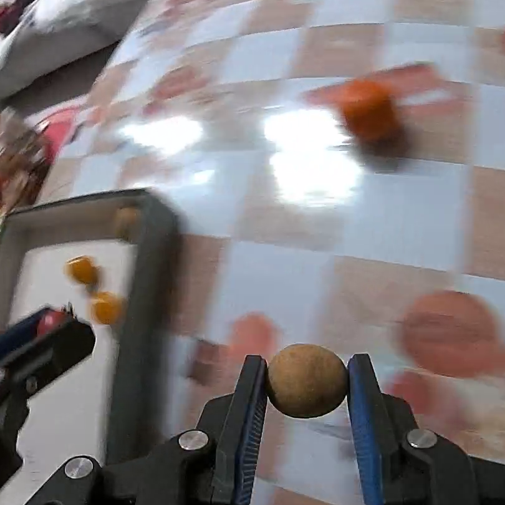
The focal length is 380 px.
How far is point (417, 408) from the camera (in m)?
0.167
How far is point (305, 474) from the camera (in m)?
0.174
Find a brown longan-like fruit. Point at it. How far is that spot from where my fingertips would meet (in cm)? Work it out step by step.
Where the fingertips would meet: at (308, 376), depth ≈ 12.9 cm
Brown longan-like fruit: at (307, 379), depth ≈ 10.6 cm
Forward = object depth - fingertip depth = 10.6 - 12.9 = -2.3 cm
Right of the fingertips ≈ 0.0 cm
Down from the fingertips ≈ -0.5 cm
Straight-line distance = √(forward² + right² + down²) = √((-2.3)² + 0.0² + (-0.5)²) = 2.4 cm
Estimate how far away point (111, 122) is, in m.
0.315
